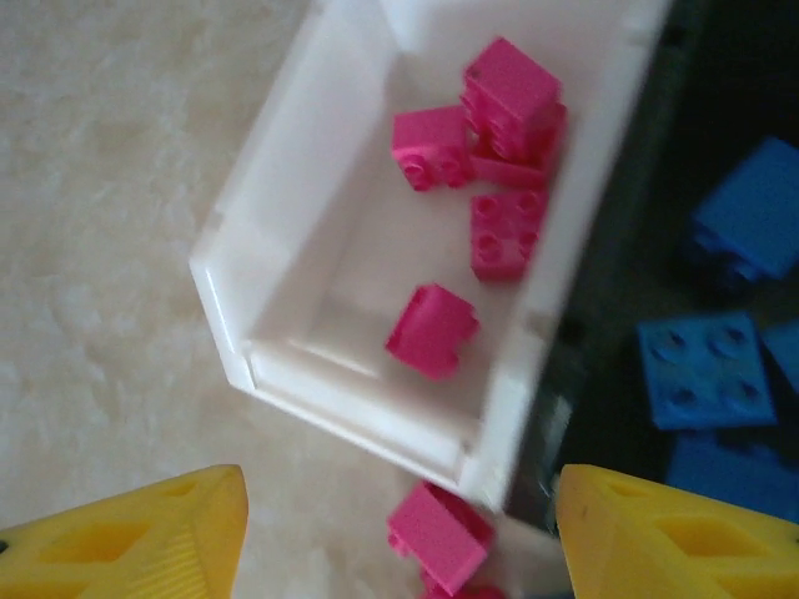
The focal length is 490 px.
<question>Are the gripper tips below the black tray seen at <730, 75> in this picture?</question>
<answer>Yes.</answer>
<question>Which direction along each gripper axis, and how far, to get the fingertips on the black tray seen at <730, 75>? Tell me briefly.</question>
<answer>Looks like 11.3 centimetres right, 7.1 centimetres up and 11.5 centimetres forward.</answer>
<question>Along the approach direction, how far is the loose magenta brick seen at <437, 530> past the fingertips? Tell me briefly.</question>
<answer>Roughly 4.8 centimetres ahead of the tips.</answer>
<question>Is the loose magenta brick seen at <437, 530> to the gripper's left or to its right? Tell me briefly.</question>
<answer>Right, no doubt.</answer>
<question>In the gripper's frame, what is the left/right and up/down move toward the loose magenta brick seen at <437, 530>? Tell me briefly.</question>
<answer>Move the gripper 1.3 centimetres right and 7.0 centimetres down.</answer>
